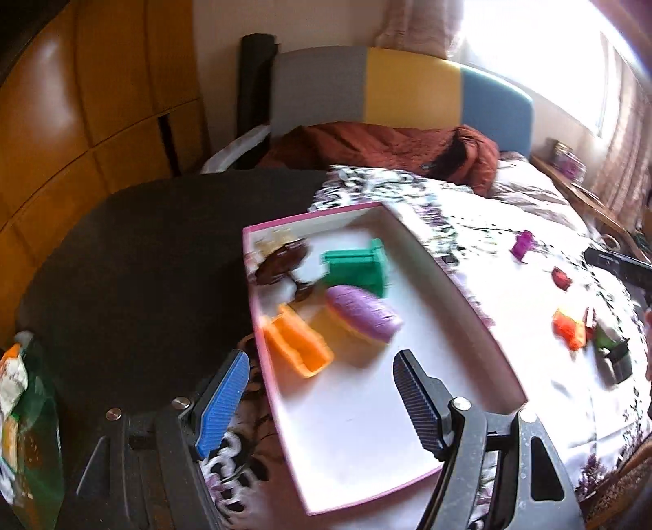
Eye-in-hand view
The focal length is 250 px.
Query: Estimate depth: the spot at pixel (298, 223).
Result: roughly 307 mm
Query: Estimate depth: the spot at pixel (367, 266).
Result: roughly 236 mm
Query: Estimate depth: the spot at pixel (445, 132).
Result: roughly 639 mm
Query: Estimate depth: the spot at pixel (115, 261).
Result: roughly 313 mm
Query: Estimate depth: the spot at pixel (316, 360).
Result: roughly 191 mm
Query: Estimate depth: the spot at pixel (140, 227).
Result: roughly 373 mm
